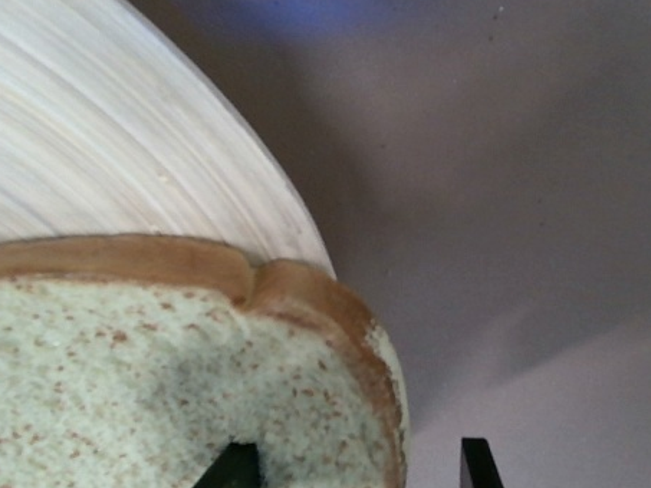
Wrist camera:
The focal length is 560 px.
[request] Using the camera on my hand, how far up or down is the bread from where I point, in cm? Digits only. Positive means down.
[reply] -4
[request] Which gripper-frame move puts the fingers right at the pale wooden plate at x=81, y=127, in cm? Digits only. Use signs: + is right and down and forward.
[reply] -6, -9, -3
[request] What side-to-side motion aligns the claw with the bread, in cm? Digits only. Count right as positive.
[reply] -6
